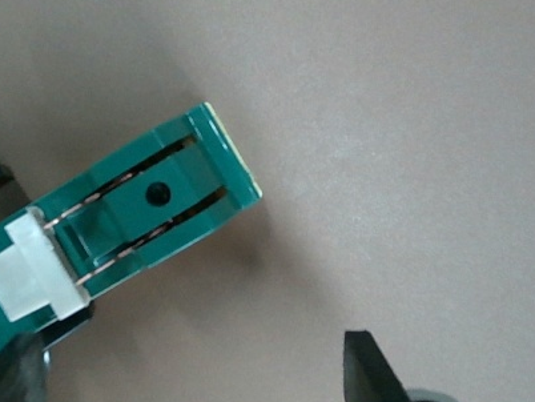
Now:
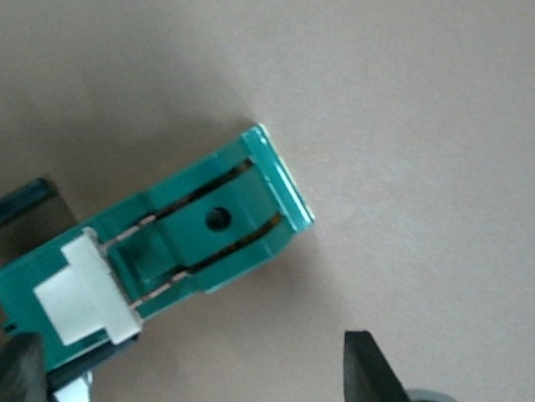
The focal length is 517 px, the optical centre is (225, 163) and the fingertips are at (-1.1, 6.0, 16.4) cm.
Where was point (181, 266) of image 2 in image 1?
[126, 242]
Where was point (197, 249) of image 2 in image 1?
[140, 224]
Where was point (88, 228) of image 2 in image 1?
[34, 207]
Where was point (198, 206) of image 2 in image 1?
[138, 182]
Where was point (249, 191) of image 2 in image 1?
[190, 166]
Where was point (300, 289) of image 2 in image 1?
[254, 265]
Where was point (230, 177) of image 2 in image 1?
[169, 153]
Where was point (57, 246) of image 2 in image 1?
[3, 227]
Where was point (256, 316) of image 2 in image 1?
[211, 292]
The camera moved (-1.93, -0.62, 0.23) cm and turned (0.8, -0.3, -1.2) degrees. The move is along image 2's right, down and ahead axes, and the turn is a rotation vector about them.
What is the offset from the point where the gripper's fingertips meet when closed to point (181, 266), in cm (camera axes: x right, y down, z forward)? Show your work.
Same point in image 1: (126, 242)
Lens distortion: small
Corrected for the turn = (126, 242) rotated by (-0.8, 0.3, 1.2) degrees = (127, 247)
Disparity in x = 127 - 181 = -54 px
Pixels from centre = 127 - 225 = -98 px
Depth = (focal length * move right - pixels from centre * move ahead) / disparity = (517 * (-1.93) - (-98) * 0.23) / (-54) = (-997.81 - (-22.54)) / (-54) = -975.27 / (-54) = 18.1 cm
Right of the camera = (x - centre x) * depth / focal length = (181 - 225) * 18.1 / 517 = -1.5 cm
Down from the camera = (y - centre y) * depth / focal length = (266 - 163) * 18.1 / 517 = 3.6 cm
Offset = (right, down, depth) - fingertips = (-1.5, 3.6, 18.1) - (-1.1, 6.0, 16.4) = (-0.4, -2.4, 1.7) cm
Between the fingers? no
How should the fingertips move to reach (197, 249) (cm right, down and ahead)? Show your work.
Same point in image 1: (140, 224)
Lens distortion: small
Corrected for the turn = (140, 224) rotated by (-0.8, 0.3, 1.2) degrees = (141, 230)
Disparity in x = 141 - 197 = -56 px
Pixels from centre = 141 - 225 = -84 px
Depth = (focal length * move right - pixels from centre * move ahead) / disparity = (517 * (-1.93) - (-84) * 0.23) / (-56) = (-997.81 - (-19.32)) / (-56) = -978.49 / (-56) = 17.5 cm
Right of the camera = (x - centre x) * depth / focal length = (197 - 225) * 17.5 / 517 = -0.9 cm
Down from the camera = (y - centre y) * depth / focal length = (249 - 163) * 17.5 / 517 = 2.9 cm
Offset = (right, down, depth) - fingertips = (-0.9, 2.9, 17.5) - (-1.1, 6.0, 16.4) = (0.2, -3.1, 1.1) cm
Between the fingers? no
